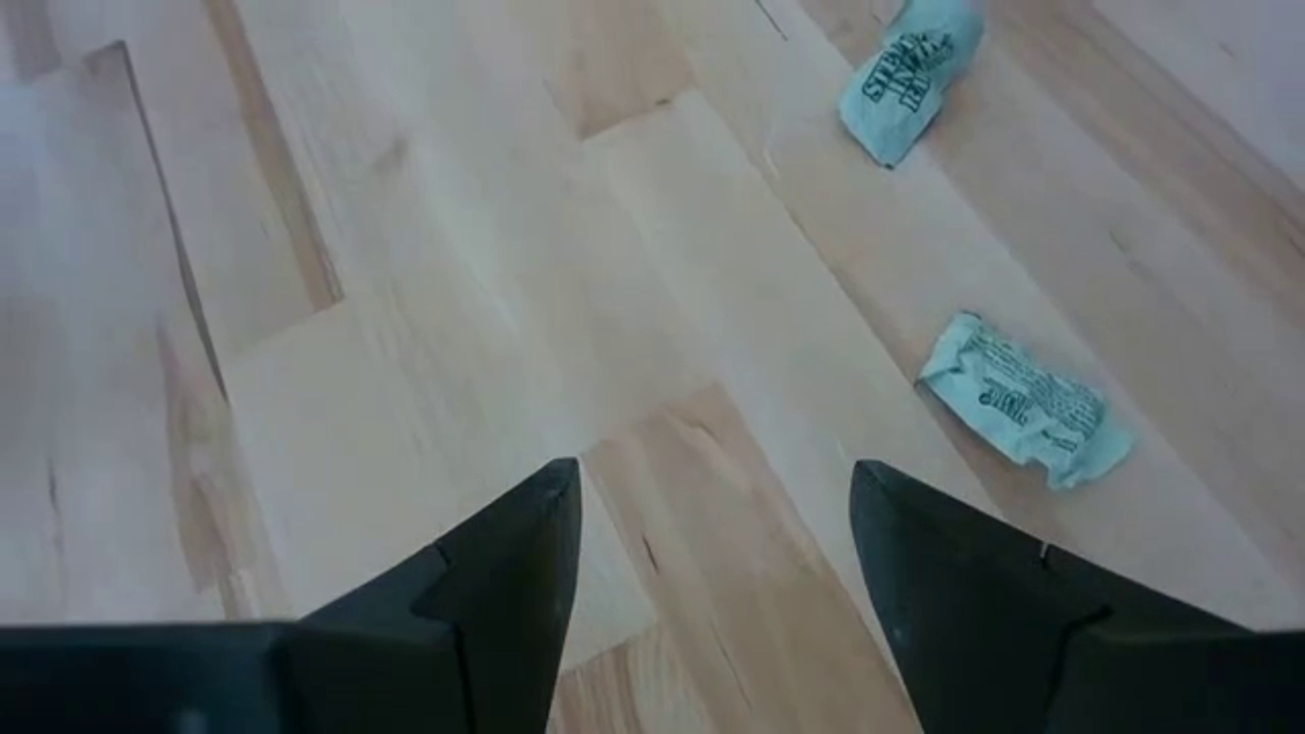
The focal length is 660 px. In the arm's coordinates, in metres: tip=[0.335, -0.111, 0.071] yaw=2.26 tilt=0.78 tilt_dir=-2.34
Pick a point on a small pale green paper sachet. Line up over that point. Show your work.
Small pale green paper sachet: at (1040, 416)
Spot straight below the gripper: (728, 552)
Error right in the picture ≈ 0.077 m
Error up in the picture ≈ 0.029 m
Picture right, in the arm's axes = (cos(yaw), sin(yaw)) = (cos(2.26), sin(2.26)) = (-0.636, 0.772)
Picture up, in the arm's axes = (-sin(yaw), cos(yaw)) = (-0.772, -0.636)
Move = error right · picture right + error up · picture up = 0.077 · (-0.636, 0.772) + 0.029 · (-0.772, -0.636) = (-0.071, 0.041) m
Target = tip + move = (0.335, -0.111) + (-0.071, 0.041) = (0.264, -0.070) m
Distance to move = √((-0.071)² + 0.041²) = 0.082 m
Lined up before the move (within 0.02 m)? 0.082 ≥ 0.02, so no
